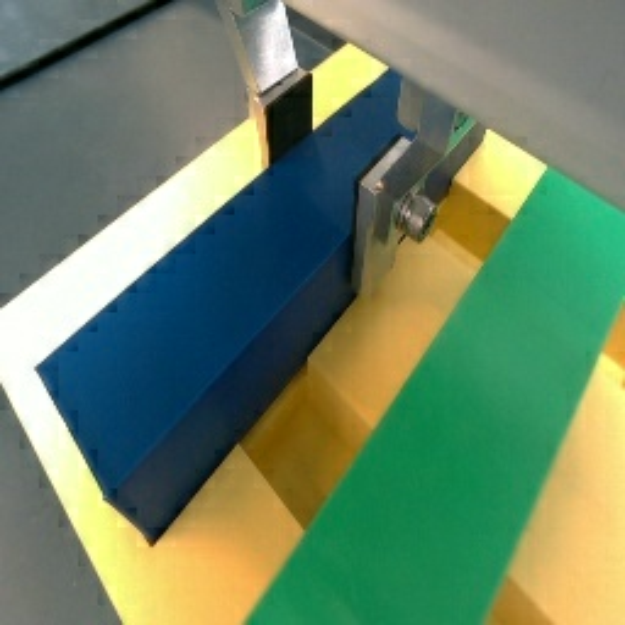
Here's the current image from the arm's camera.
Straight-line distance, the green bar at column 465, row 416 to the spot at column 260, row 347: 5.6 cm.
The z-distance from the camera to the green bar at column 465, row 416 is 9.9 cm.
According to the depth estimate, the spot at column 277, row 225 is 12.1 cm from the camera.
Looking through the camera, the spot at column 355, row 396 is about 13.2 cm away.
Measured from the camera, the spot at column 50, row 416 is 12.8 cm away.
